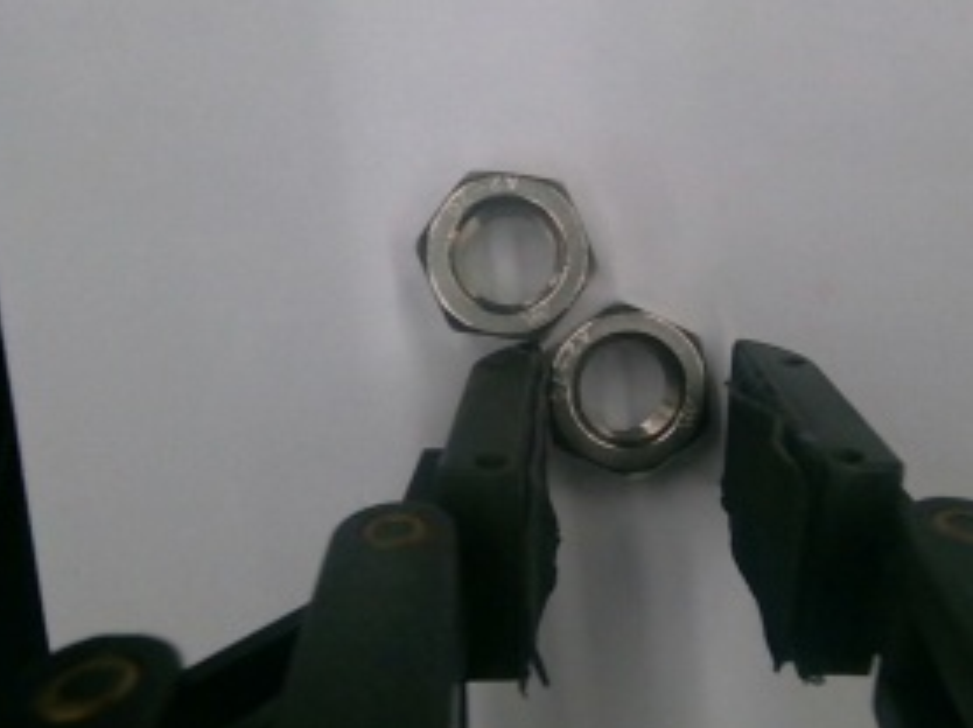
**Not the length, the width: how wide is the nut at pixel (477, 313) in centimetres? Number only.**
2.1

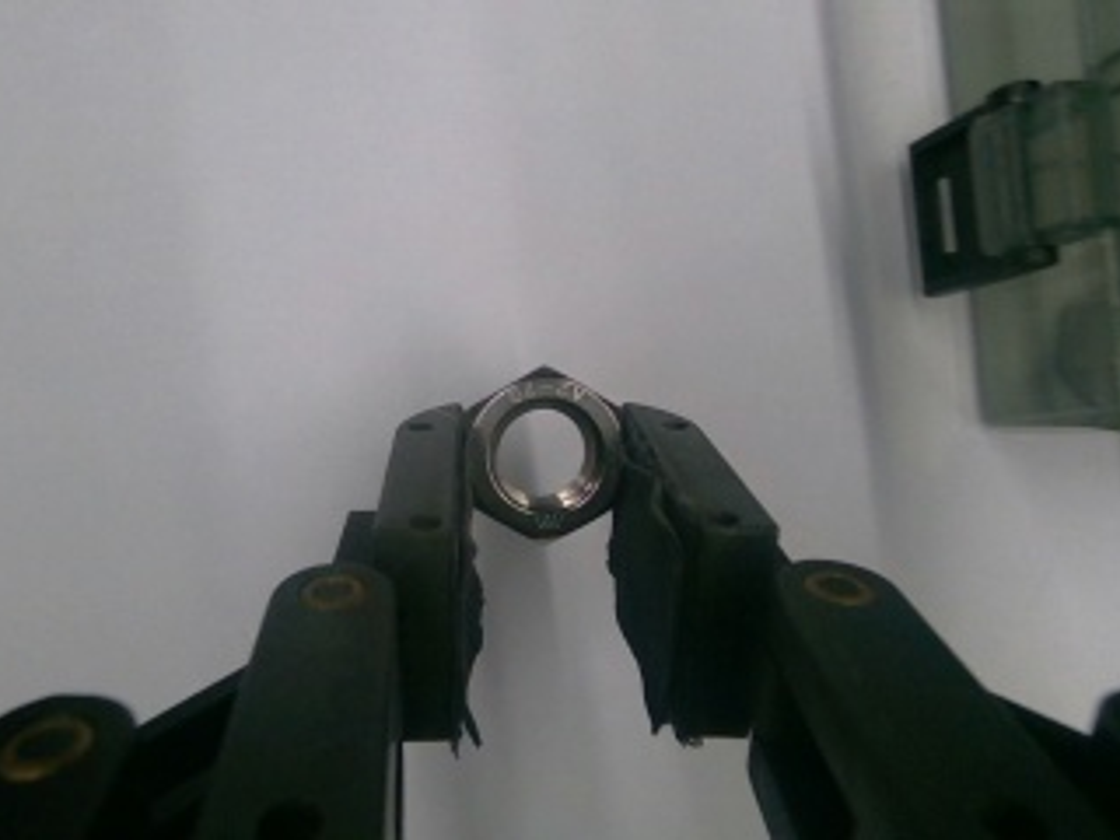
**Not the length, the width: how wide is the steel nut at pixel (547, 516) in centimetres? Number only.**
1.7

